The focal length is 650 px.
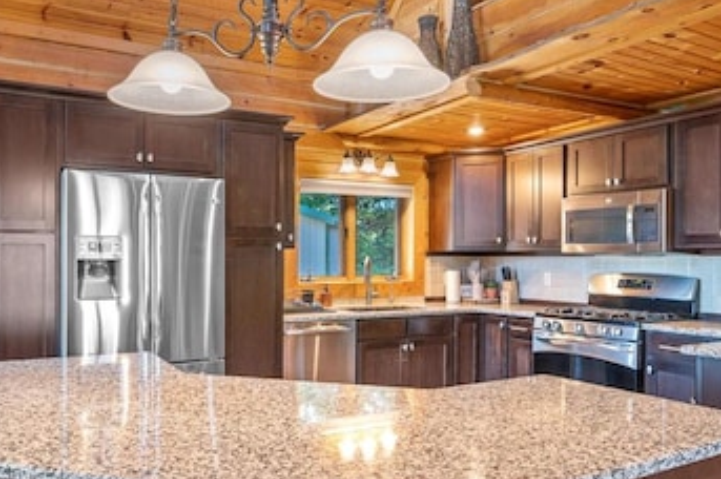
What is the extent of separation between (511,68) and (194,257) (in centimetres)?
212

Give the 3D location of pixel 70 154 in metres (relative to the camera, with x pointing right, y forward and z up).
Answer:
(-1.70, 3.61, 0.50)

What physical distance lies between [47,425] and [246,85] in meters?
3.97

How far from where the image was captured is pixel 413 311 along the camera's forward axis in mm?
4997

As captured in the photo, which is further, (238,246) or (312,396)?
(238,246)

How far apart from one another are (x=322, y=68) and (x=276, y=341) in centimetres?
236

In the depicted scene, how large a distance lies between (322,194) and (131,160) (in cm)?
202

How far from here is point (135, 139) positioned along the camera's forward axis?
3849mm

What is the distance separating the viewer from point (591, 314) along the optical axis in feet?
15.2

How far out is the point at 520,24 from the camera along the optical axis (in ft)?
12.1

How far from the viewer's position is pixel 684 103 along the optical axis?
4696 mm

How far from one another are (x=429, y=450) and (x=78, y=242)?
2.84m

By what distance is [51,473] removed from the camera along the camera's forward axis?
45.9 inches

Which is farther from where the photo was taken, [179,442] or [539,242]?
[539,242]

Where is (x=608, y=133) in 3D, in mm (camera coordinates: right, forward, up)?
(1661, 4817, 723)

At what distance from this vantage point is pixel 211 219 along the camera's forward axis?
4.07 metres

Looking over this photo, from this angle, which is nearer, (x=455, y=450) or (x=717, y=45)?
(x=455, y=450)

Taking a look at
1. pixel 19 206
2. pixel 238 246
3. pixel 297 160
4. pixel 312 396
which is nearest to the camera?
pixel 312 396

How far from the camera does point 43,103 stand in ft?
11.6

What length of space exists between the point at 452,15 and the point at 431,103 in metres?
0.53

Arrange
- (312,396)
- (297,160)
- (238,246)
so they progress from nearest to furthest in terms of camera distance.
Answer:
(312,396) < (238,246) < (297,160)

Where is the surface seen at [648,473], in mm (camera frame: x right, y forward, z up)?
(559, 1384, -467)

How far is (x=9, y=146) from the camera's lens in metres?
3.42
